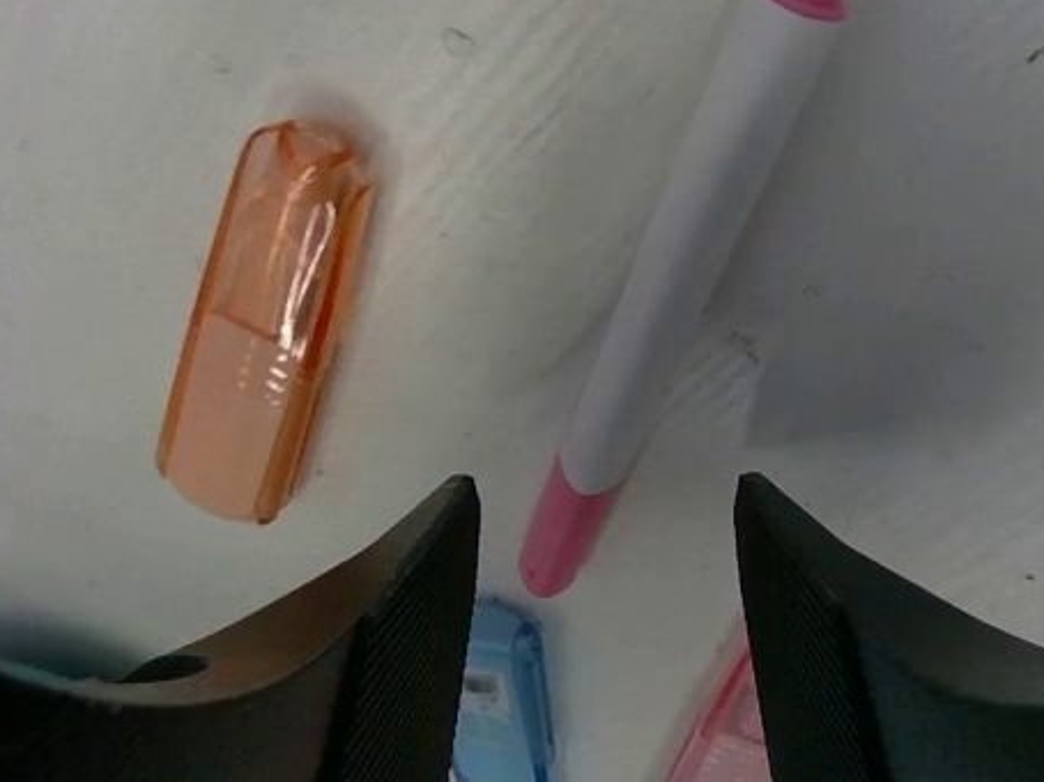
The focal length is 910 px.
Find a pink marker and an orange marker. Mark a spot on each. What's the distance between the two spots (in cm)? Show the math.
Pink marker: pixel (674, 286), depth ~ 14.4 cm
Orange marker: pixel (261, 323), depth ~ 15.2 cm
Difference in the image plane ~ 7.0 cm
Depth difference = 15.2 - 14.4 = 0.8 cm
Distance = sqrt(difference in the image plane**2 + depth difference**2) = sqrt(7.0**2 + 0.8**2) = 7.0 cm
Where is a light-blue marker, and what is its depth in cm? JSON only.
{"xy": [502, 732], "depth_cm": 19.5}
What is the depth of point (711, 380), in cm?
15.4
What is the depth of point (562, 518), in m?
0.166
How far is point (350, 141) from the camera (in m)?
0.145
